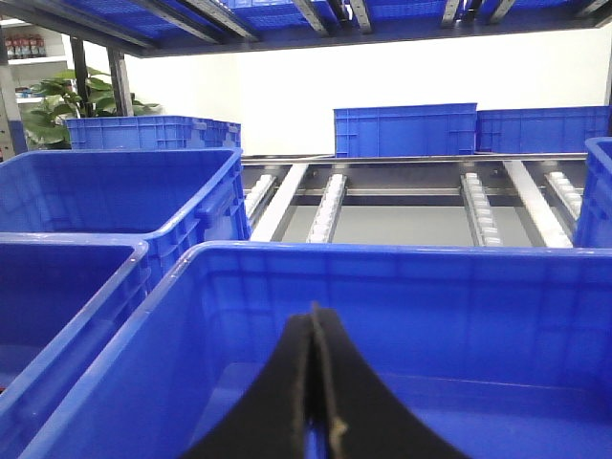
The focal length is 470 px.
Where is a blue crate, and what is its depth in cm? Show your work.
Location: (422, 129)
Edge pixels: (336, 132), (474, 128)
Apparent size = √((474 - 336)² + (132 - 128)²) = 138 px
Real size ≈ 41.9 cm
Distance = focal length · real size / apparent size = 470 · 41.9 / 138 = 142.7 cm
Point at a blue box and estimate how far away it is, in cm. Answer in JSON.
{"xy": [526, 129], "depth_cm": 170.8}
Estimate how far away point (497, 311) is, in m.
0.461
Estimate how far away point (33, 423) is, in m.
0.338
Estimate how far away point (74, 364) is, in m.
0.381
